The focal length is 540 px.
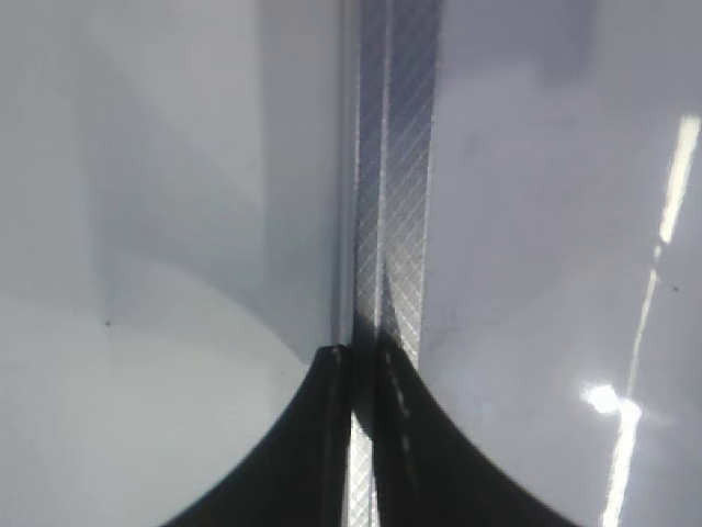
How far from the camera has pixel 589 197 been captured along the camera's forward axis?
128 millimetres

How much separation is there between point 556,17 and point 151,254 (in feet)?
0.32

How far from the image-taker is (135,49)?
103 millimetres

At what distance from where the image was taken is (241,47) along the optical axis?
0.11 meters

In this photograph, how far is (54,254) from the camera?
0.369ft

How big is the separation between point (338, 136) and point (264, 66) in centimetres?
2.0

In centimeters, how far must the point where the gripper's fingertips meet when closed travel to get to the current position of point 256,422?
3.2

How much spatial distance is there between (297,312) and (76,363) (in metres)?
0.05

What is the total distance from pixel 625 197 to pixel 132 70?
0.11m

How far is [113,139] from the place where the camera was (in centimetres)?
10.7

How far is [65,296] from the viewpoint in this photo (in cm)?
11.6

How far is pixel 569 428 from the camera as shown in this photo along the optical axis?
0.15 meters

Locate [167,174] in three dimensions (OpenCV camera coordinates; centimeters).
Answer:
(-3.8, -1.5, 11.1)

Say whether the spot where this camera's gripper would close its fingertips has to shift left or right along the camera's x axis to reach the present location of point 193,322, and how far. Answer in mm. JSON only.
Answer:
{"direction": "left", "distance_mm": 39}

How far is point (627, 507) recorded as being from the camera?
166mm

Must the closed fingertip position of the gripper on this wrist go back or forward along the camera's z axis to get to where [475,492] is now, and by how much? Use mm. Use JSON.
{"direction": "back", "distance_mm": 52}

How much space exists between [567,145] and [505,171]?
15mm

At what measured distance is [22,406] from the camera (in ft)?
0.40

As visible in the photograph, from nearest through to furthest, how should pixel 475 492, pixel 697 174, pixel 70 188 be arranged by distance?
pixel 475 492
pixel 70 188
pixel 697 174

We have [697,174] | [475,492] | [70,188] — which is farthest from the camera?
[697,174]

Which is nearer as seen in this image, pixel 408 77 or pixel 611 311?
pixel 408 77

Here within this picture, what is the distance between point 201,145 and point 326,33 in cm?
3.4

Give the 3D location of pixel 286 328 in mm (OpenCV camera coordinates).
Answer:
(-15, 20, 128)

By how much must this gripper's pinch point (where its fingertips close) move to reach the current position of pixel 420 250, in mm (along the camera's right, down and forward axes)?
(13, -34, 4)

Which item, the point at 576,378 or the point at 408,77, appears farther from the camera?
the point at 576,378

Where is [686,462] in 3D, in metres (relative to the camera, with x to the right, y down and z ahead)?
(0.102, 0.066, 0.166)

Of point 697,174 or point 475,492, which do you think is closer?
point 475,492
